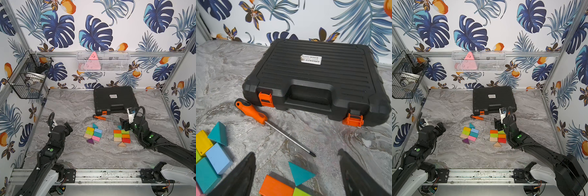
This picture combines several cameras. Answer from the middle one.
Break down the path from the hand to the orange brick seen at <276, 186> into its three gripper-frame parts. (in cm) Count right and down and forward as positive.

-4.2, 14.7, 5.0

